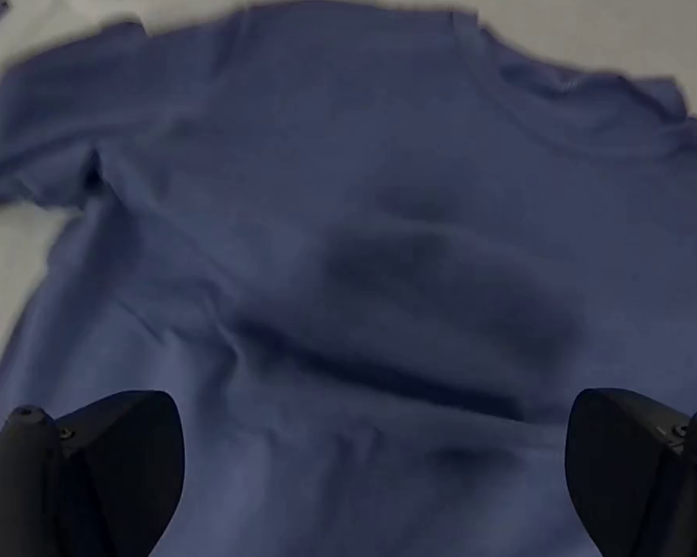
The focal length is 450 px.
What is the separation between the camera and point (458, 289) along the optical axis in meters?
0.191

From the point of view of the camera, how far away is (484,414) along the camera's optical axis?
0.569 ft

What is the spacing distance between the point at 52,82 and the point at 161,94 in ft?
0.216

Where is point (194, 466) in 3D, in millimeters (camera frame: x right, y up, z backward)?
(-60, -76, -163)

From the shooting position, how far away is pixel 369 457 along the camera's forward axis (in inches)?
6.57

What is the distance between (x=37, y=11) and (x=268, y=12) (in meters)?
0.225

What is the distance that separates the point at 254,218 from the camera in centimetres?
18.9

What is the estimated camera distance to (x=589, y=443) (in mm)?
89

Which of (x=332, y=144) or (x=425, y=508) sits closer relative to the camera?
(x=425, y=508)

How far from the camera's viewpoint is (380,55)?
24.2 centimetres

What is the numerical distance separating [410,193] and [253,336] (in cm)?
9.8

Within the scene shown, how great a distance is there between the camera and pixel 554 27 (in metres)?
0.280

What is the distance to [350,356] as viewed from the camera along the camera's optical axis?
0.176 metres

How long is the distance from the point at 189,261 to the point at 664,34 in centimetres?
42.1

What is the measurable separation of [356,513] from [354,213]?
126mm

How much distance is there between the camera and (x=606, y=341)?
18.7 centimetres

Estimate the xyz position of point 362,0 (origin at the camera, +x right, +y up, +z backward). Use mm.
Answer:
(8, 201, -280)

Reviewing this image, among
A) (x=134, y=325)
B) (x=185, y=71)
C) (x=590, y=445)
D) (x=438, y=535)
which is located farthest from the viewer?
(x=185, y=71)

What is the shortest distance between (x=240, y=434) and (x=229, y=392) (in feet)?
0.055

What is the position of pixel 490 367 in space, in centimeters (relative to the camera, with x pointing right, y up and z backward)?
(5.8, -3.9, -18.0)

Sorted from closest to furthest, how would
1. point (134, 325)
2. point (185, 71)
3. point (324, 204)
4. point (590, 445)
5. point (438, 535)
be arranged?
point (590, 445) < point (438, 535) < point (134, 325) < point (324, 204) < point (185, 71)

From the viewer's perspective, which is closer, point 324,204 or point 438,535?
point 438,535
